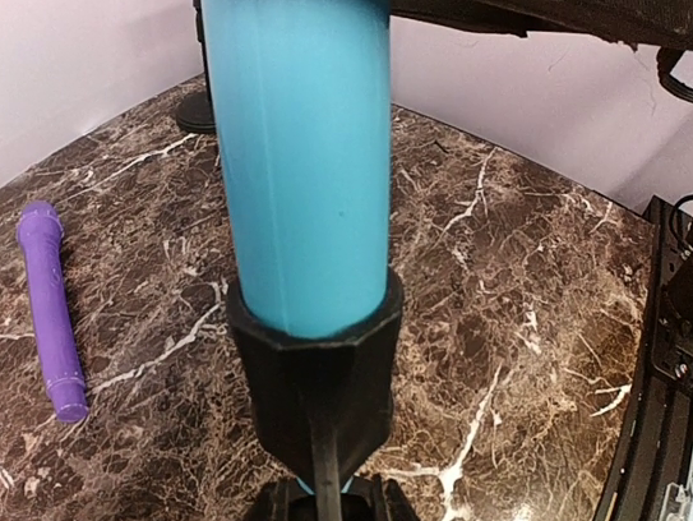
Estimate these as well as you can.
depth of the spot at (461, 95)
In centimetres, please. 61 centimetres.
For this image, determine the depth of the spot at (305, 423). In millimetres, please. 83 millimetres.
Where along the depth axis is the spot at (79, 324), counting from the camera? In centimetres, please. 32 centimetres.
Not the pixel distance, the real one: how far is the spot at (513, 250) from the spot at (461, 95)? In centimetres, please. 31 centimetres.
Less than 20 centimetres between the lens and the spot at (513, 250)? No.
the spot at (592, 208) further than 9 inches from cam Yes.
